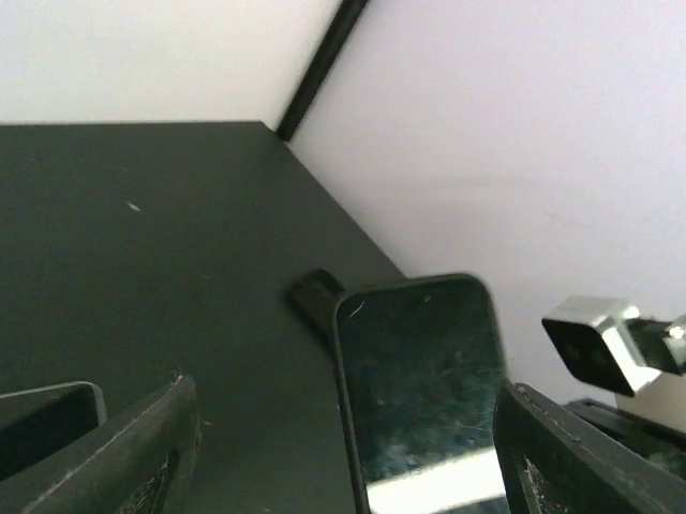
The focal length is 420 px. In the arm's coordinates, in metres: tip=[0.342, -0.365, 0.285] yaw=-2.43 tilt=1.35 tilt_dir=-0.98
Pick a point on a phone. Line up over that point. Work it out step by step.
Phone: at (418, 352)
Where the gripper would land: below the picture
Gap right in the picture ≈ 0.052 m
Gap up in the picture ≈ 0.058 m
Picture right, in the arm's axes = (cos(yaw), sin(yaw)) = (cos(-2.43), sin(-2.43)) = (-0.757, -0.653)
Picture up, in the arm's axes = (-sin(yaw), cos(yaw)) = (0.653, -0.757)
Move = gap right * picture right + gap up * picture up = 0.052 * (-0.757, -0.653) + 0.058 * (0.653, -0.757) = (-0.001, -0.078) m
Goal = tip + move = (0.342, -0.365) + (-0.001, -0.078) = (0.341, -0.443) m
Length of the move = sqrt((-0.001)^2 + (-0.078)^2) = 0.078 m
Already lined up (within 0.02 m)? 0.078 >= 0.02, so no
